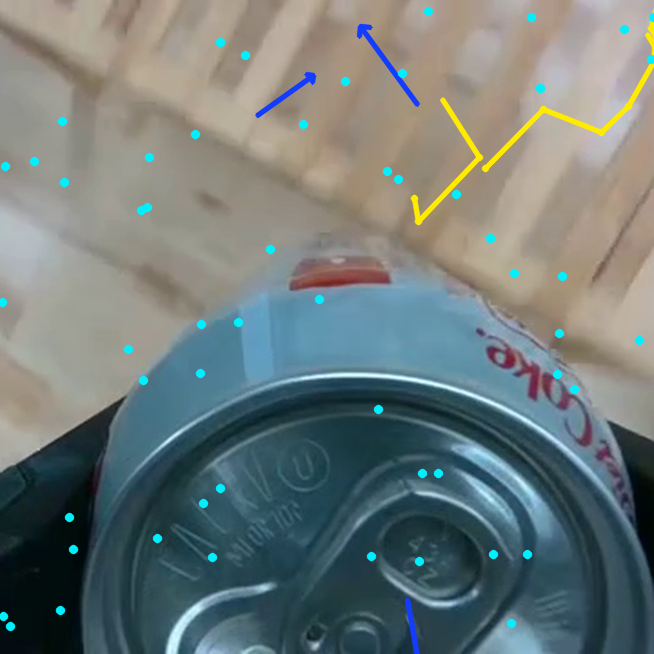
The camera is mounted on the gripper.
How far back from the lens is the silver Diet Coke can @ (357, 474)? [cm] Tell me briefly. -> The silver Diet Coke can @ (357, 474) lies at roughly 6.3 centimeters from the camera.
